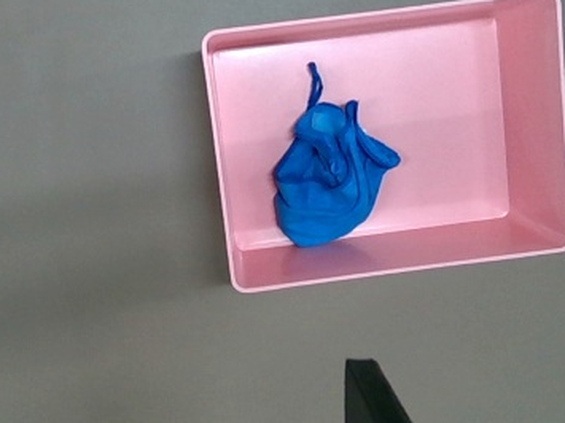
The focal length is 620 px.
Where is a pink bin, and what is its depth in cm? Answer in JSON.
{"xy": [390, 40], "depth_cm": 63.5}
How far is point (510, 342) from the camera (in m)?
0.680
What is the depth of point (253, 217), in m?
0.657
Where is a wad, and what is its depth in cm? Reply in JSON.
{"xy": [328, 175], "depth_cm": 61.1}
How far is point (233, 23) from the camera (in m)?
0.637
